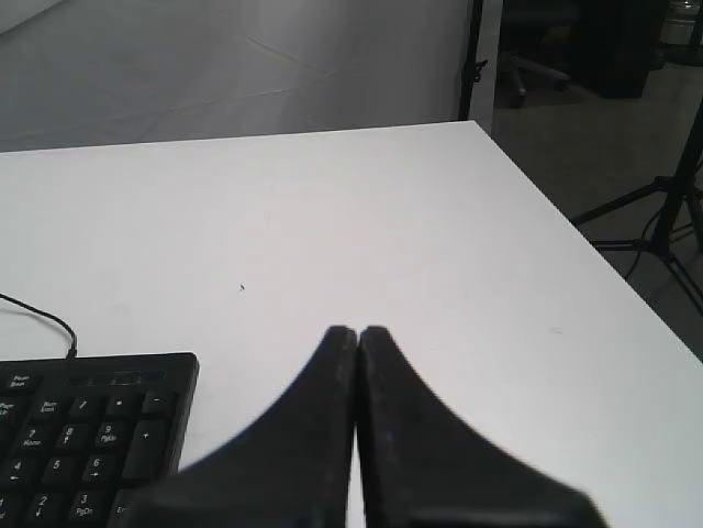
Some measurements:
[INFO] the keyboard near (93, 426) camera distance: 28.7 cm.
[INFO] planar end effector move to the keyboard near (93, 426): Left by 13.5 cm, down by 11.7 cm.
